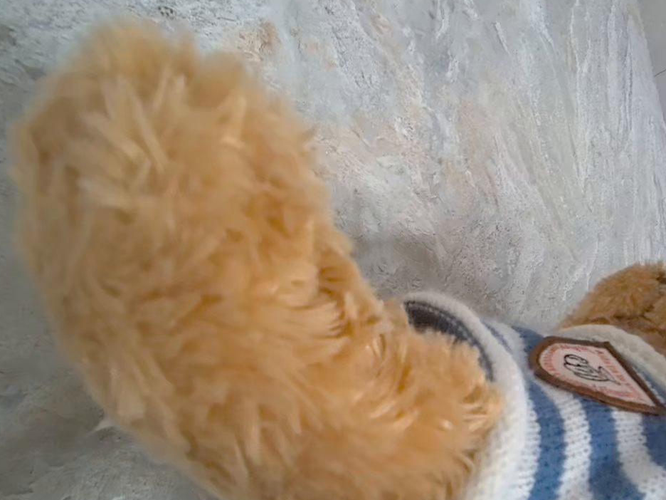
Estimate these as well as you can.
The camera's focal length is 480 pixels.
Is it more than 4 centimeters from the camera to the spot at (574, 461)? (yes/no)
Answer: Yes.
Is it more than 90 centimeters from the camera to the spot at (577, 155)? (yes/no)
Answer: No.
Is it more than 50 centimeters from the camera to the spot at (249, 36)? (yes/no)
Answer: No.
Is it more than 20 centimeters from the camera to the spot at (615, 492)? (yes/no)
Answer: No.
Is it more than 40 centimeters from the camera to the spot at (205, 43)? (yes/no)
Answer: No.
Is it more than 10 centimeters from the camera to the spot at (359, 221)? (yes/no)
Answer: Yes.
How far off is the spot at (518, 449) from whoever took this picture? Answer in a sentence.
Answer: It's roughly 8.6 centimeters from the lens.
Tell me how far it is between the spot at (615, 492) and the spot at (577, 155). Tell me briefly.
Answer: 38.0 centimeters
